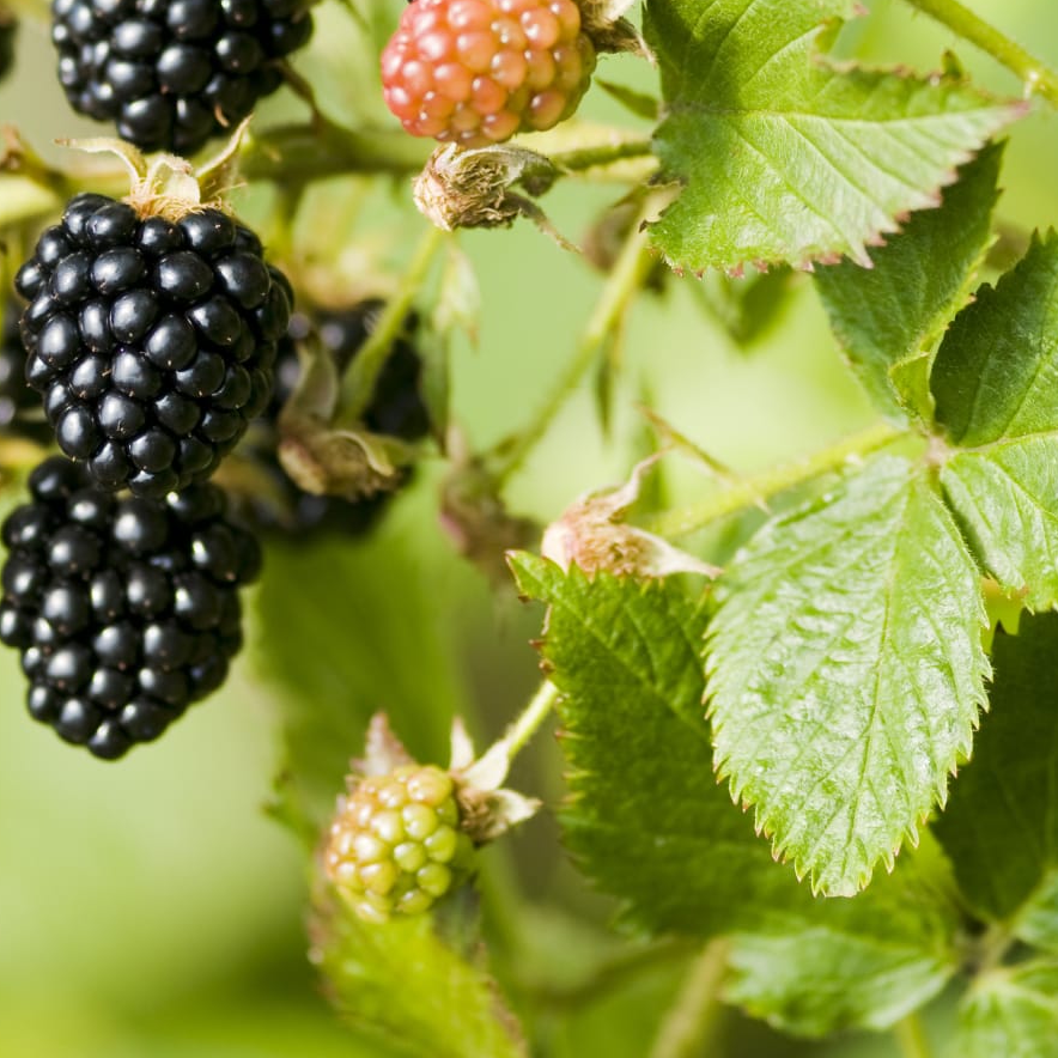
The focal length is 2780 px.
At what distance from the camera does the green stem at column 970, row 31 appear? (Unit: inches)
about 8 inches
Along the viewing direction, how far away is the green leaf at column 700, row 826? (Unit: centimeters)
about 21 centimeters
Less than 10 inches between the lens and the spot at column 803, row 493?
yes
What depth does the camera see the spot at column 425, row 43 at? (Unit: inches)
about 7 inches
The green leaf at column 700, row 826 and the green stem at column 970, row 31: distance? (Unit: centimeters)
about 7 centimeters
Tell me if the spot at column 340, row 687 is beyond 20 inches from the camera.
no
